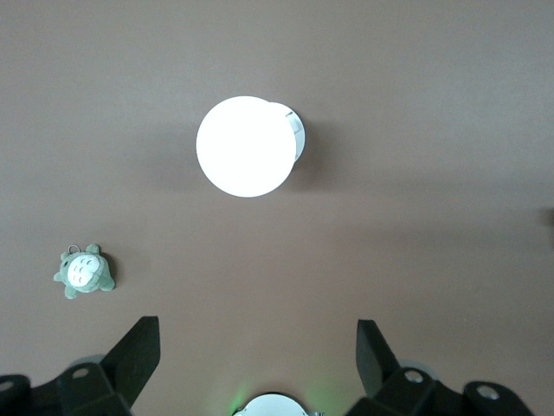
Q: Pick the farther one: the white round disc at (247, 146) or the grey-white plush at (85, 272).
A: Between the grey-white plush at (85, 272) and the white round disc at (247, 146), the one that lies farther from the camera is the grey-white plush.
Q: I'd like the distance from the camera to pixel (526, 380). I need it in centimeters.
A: The z-distance from the camera to pixel (526, 380) is 67.5 cm.
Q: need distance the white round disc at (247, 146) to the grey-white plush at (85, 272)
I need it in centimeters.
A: The grey-white plush at (85, 272) lies at a distance from the white round disc at (247, 146) of about 45.5 cm.
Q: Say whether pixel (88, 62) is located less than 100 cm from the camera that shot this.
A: Yes.
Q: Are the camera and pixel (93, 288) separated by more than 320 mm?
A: Yes.
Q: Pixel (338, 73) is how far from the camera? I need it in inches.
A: Pixel (338, 73) sits 22.6 in from the camera.
